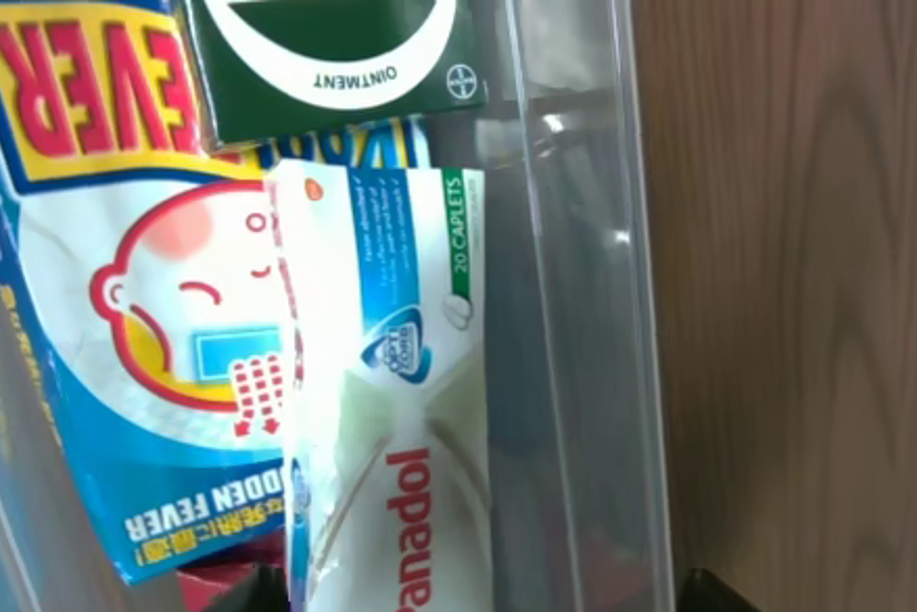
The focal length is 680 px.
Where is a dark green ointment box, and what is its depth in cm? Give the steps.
Pixel: (345, 53)
Endpoints: (195, 72), (479, 72)
Apparent span = 479 − 195 = 284 px
Actual span ≈ 6.2 cm
Depth = focal length × actual span / apparent span = 680 × 6.2 / 284 = 14.8 cm
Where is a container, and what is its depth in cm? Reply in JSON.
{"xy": [583, 314], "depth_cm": 26.0}
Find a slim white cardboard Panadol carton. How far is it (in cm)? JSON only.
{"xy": [387, 420], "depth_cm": 16.0}
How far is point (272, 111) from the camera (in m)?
0.141
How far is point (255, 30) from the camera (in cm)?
13.6
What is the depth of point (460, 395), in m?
0.170
